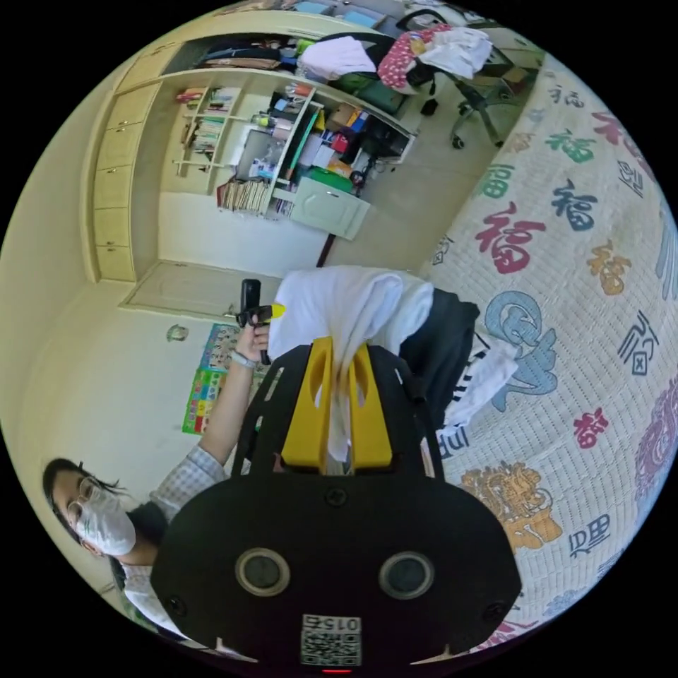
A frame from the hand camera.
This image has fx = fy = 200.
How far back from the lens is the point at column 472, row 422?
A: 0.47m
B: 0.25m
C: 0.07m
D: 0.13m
B
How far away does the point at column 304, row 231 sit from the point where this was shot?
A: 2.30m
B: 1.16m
A
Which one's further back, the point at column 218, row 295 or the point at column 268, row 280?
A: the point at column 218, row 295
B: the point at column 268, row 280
B
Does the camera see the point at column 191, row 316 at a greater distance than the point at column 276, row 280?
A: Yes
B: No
B
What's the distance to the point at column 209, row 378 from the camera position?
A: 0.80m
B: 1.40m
B
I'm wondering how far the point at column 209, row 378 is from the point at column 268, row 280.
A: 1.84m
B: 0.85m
A
